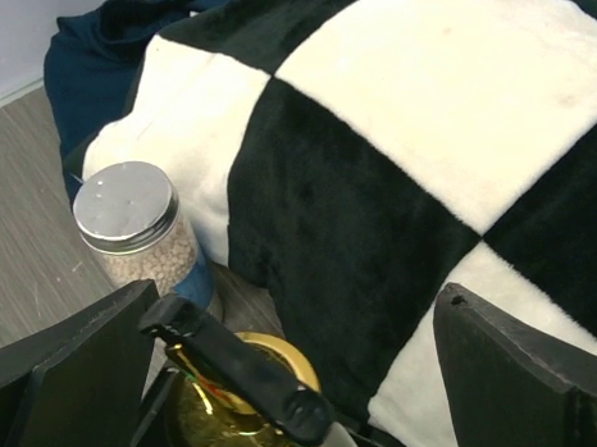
<question>left or right of the jaws: the shaker jar located at <133, 223></question>
<answer>left</answer>
<question>How far is it, along the gripper's heading, from the fingertips to the shaker jar located at <133, 223>? Answer in cm.</question>
<answer>11.2</answer>
